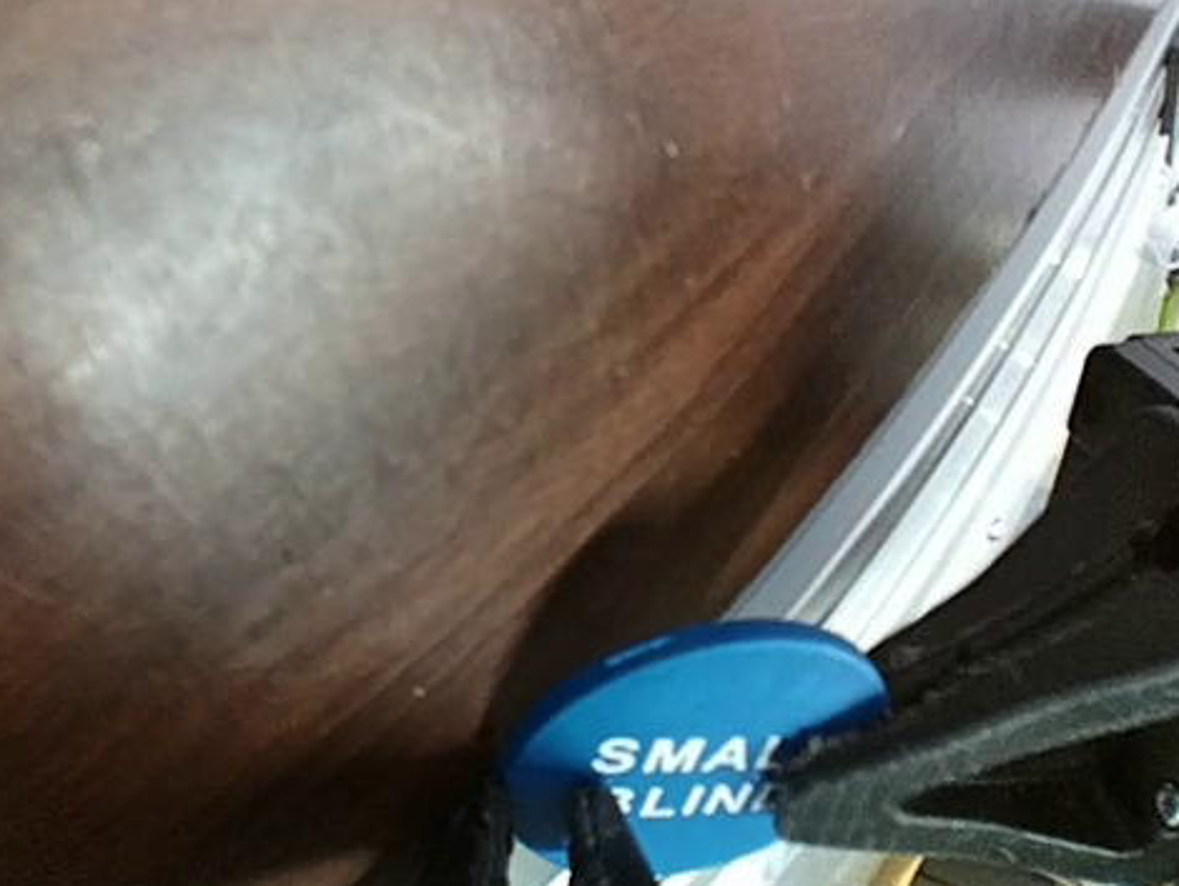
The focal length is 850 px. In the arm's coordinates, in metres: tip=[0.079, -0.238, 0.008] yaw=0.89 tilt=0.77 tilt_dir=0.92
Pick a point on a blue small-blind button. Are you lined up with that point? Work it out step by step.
Blue small-blind button: at (698, 731)
Where the gripper would land if lowered straight down: (539, 821)
Offset right in the image ~ 0.014 m
Offset up in the image ~ 0.015 m
Image right, in the arm's axes = (cos(yaw), sin(yaw)) = (cos(0.89), sin(0.89)) = (0.629, 0.777)
Image up, in the arm's axes = (-sin(yaw), cos(yaw)) = (-0.777, 0.629)
Move = offset right * image right + offset up * image up = 0.014 * (0.629, 0.777) + 0.015 * (-0.777, 0.629) = (-0.003, 0.020) m
Target = tip + move = (0.079, -0.238) + (-0.003, 0.020) = (0.076, -0.218) m
Length of the move = sqrt((-0.003)**2 + 0.020**2) = 0.02022 m
Lined up (within 0.02 m)? 0.02022 >= 0.02, so no
